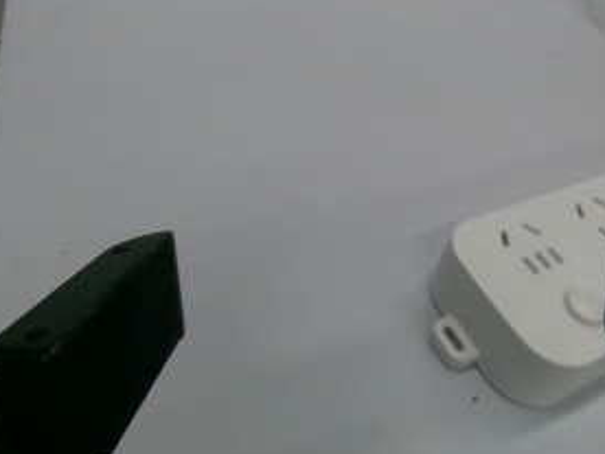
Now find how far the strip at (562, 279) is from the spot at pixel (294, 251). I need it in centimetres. 10.8 cm
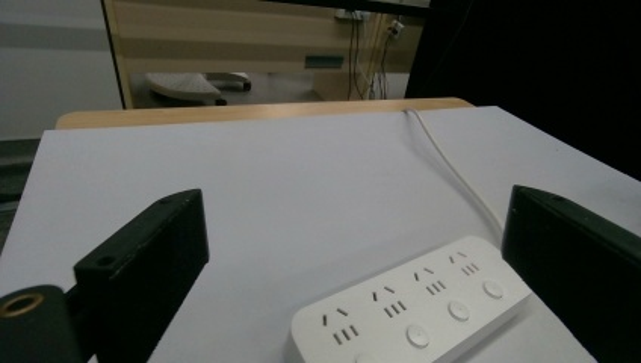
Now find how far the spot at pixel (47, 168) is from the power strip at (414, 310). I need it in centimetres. 37.6 cm
